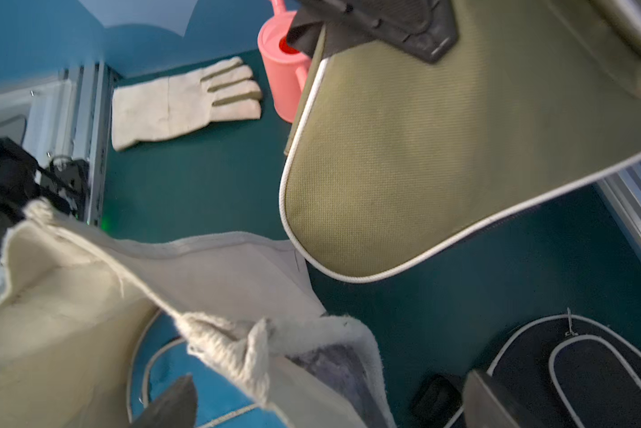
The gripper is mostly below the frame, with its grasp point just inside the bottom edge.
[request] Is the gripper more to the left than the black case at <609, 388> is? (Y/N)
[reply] Y
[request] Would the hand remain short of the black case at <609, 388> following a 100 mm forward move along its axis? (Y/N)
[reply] Y
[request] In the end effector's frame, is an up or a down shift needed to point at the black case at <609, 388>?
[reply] down
